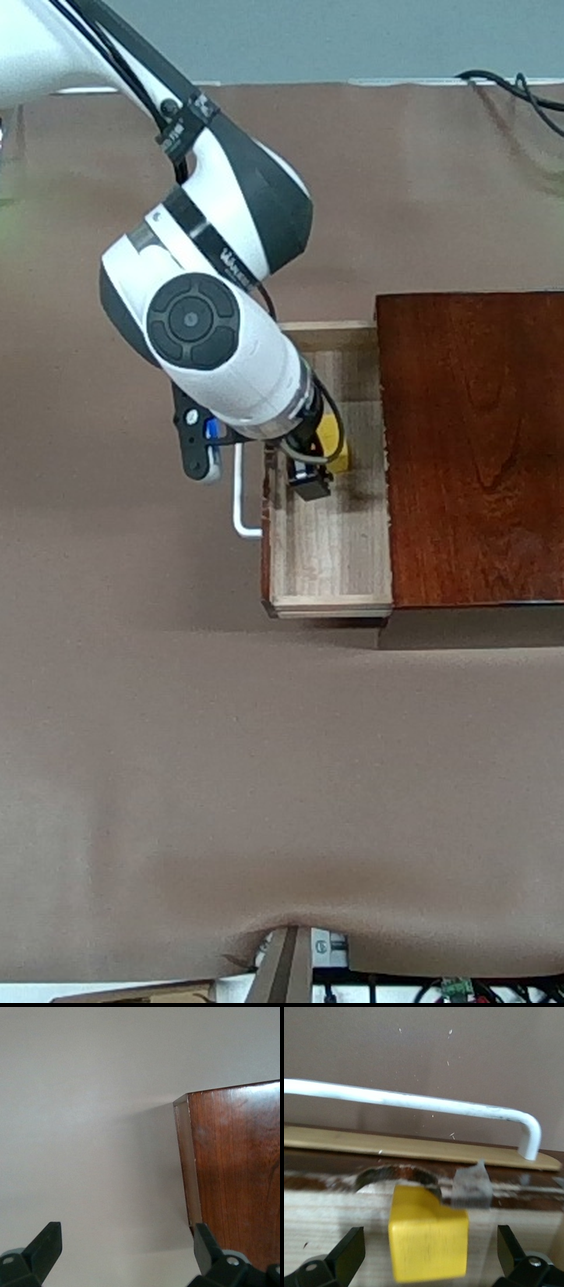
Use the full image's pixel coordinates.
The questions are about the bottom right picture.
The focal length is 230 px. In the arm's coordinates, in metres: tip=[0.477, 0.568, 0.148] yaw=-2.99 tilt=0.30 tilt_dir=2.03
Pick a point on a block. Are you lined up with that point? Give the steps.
Block: at (428, 1241)
Going straight down, the gripper lands at: (431, 1229)
Gap right in the image ≈ -0.002 m
Gap up in the image ≈ 0.015 m, after correcting for the viewing angle (in raw pixels, the point is below the landing spot)
Image right, in the arm's axes = (cos(yaw), sin(yaw)) = (cos(-2.99), sin(-2.99)) = (-0.989, -0.151)
Image up, in the arm's axes = (-sin(yaw), cos(yaw)) = (0.151, -0.989)
Move = gap right × image right + gap up × image up = -0.002 × (-0.989, -0.151) + 0.015 × (0.151, -0.989) = (0.004, -0.015) m
New position = tip + move = (0.477, 0.568) + (0.004, -0.015) = (0.481, 0.553) m
Distance to move = √(0.004² + (-0.015)²) = 0.016 m
Lined up (within 0.02 m)? 0.016 < 0.02, so yes
